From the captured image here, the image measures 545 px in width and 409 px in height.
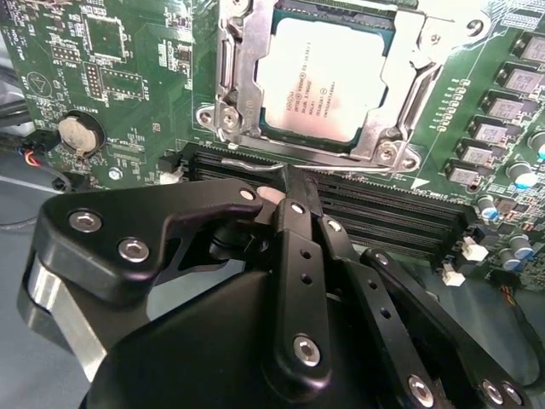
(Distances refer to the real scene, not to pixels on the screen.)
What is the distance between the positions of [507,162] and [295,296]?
0.408 feet

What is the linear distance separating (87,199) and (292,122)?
9.0 cm

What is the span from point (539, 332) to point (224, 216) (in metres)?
0.174

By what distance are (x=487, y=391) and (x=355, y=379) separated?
3.3 cm

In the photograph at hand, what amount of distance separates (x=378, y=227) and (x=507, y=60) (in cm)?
9.2

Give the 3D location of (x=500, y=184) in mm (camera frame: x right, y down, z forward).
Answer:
(104, -8, 151)

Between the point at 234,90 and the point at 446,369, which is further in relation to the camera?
the point at 234,90

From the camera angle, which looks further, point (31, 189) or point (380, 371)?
point (31, 189)

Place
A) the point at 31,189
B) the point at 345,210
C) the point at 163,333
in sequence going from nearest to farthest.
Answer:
the point at 163,333 → the point at 345,210 → the point at 31,189

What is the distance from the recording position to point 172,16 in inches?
5.22

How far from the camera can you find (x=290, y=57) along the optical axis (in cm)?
12.7

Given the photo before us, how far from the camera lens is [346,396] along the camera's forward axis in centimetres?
6.6

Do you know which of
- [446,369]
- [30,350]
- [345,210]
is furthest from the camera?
[345,210]

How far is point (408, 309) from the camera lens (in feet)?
0.337

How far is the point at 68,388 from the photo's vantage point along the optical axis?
12.5cm

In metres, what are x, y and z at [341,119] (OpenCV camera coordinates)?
(0.029, -0.034, 0.138)

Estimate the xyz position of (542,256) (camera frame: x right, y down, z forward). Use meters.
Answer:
(0.140, 0.028, 0.172)

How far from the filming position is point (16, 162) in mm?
212

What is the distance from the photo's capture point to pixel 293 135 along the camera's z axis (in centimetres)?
14.8

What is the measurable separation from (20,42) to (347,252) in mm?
171

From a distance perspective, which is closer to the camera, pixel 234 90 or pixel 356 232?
pixel 234 90

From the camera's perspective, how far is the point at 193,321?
67mm

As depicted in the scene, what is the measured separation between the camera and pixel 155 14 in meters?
0.133
